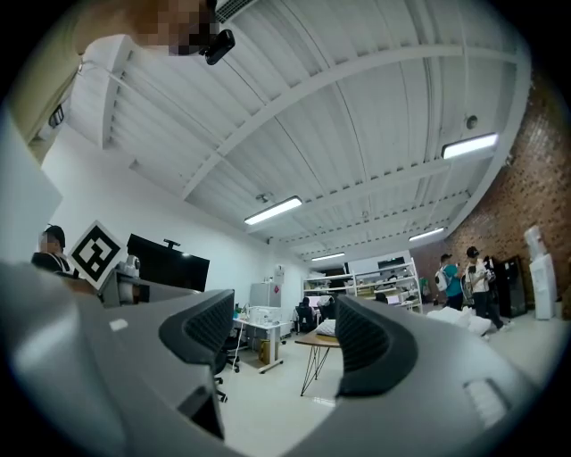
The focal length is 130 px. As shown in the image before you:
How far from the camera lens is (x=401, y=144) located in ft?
5.140

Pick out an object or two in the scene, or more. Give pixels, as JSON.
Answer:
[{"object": "table", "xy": [313, 340]}, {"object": "pillow", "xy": [326, 327]}]
